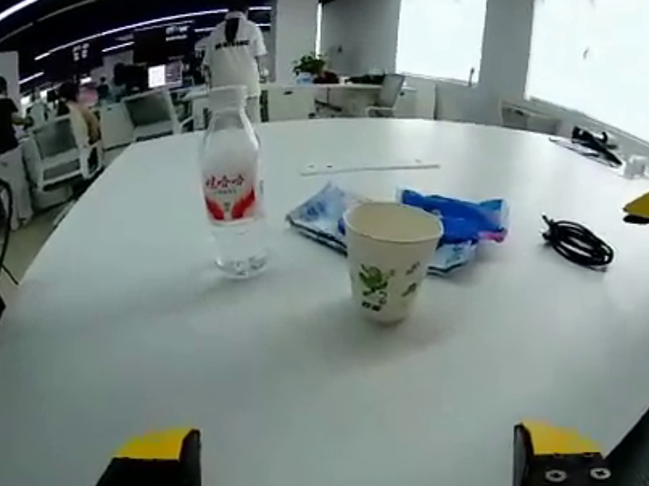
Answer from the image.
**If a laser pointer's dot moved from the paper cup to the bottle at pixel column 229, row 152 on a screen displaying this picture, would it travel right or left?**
left

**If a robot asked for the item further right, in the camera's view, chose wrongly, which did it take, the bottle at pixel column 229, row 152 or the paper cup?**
the bottle

